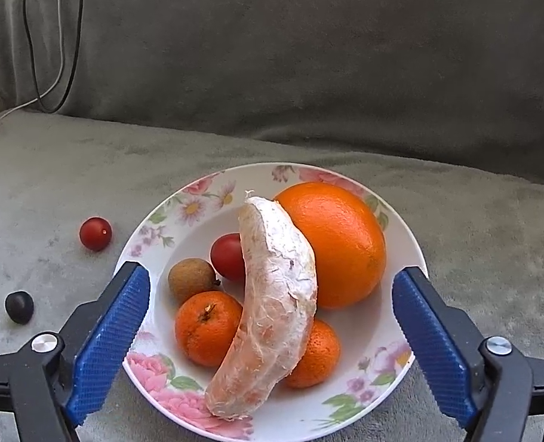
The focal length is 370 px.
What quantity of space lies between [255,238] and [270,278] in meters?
0.03

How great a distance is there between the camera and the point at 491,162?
0.918ft

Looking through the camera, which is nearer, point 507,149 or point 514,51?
point 514,51

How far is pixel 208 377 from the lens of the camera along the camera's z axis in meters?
0.18

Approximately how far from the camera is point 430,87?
0.26 meters

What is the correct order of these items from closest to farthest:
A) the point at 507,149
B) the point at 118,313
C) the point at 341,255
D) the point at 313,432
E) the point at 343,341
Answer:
the point at 118,313, the point at 313,432, the point at 341,255, the point at 343,341, the point at 507,149

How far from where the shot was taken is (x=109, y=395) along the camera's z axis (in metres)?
0.19

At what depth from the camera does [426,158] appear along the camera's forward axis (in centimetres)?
29.8

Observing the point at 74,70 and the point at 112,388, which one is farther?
the point at 74,70

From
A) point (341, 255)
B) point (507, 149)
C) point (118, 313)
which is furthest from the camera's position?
point (507, 149)

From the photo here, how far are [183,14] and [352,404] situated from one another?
298 mm

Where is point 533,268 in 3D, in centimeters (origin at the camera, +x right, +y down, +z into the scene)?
(18.3, 4.0, 21.1)

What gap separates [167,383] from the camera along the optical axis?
17.3 centimetres

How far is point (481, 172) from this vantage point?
270 mm

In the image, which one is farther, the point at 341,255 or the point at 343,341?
the point at 343,341

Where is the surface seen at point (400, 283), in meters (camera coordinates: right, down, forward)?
(0.040, 0.020, 0.109)

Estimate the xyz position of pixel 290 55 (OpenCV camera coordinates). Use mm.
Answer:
(15, -130, 271)

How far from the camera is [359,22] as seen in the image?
0.763ft

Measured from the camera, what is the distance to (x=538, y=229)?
22.8 centimetres

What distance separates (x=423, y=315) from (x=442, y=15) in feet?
0.71

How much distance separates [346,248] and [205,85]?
0.22 m

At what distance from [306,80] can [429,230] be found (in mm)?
154

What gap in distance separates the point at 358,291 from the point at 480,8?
0.673ft
